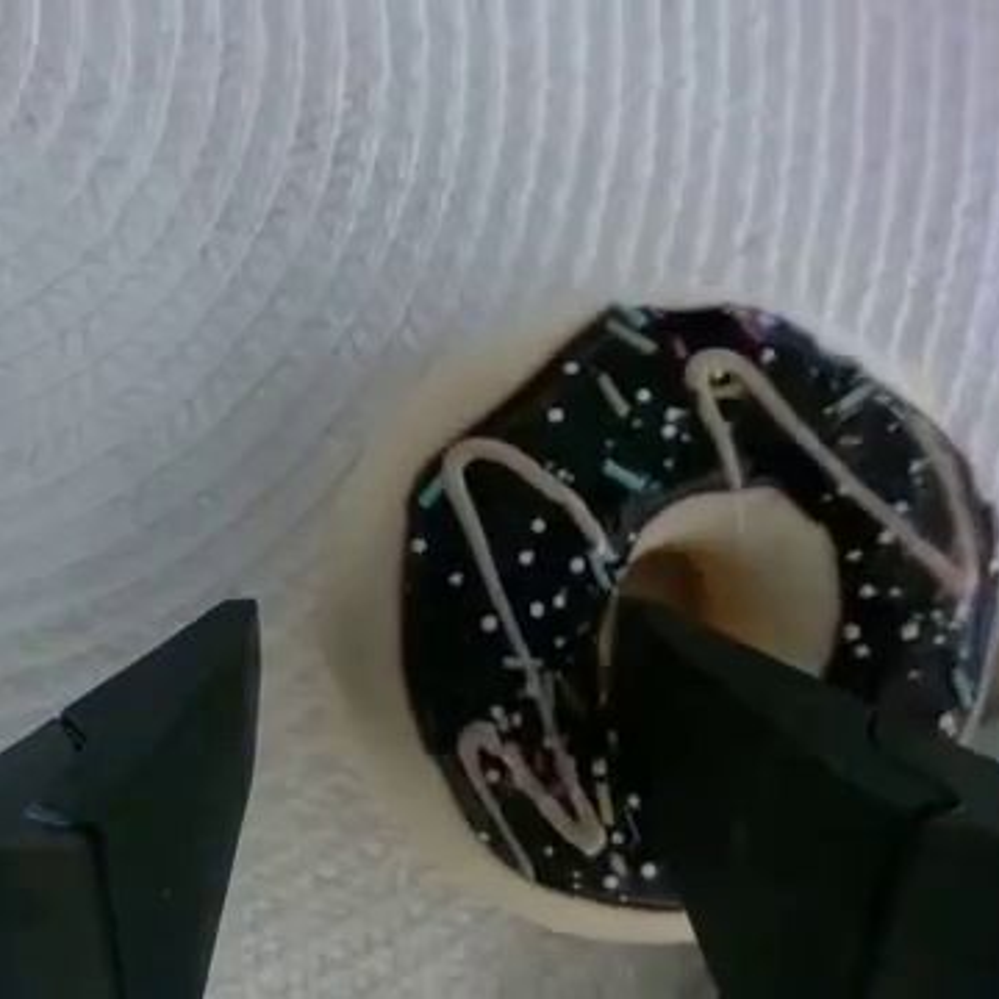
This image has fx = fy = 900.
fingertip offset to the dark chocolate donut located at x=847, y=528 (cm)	4 to the right, then 2 up, then 1 back
